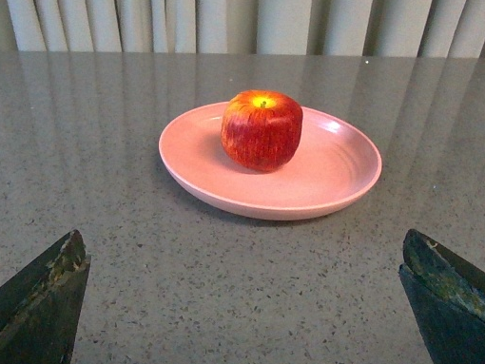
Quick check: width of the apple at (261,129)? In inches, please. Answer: Approximately 2.6 inches
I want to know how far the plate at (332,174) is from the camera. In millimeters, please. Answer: Approximately 341 millimeters
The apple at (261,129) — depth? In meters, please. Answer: Approximately 0.307 meters
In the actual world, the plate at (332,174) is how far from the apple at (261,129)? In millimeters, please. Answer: Approximately 86 millimeters
